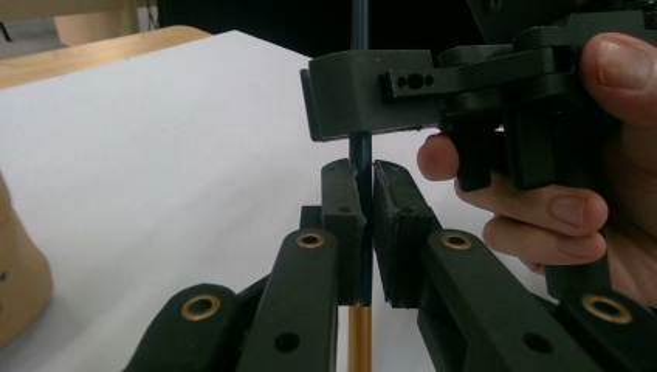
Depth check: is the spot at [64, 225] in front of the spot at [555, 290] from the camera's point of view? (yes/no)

No

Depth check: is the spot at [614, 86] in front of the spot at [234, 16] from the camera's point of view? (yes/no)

Yes

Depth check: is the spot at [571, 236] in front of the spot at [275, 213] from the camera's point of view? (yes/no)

Yes

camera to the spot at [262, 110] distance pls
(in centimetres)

The spot at [262, 110] sits about 34.8 cm away.

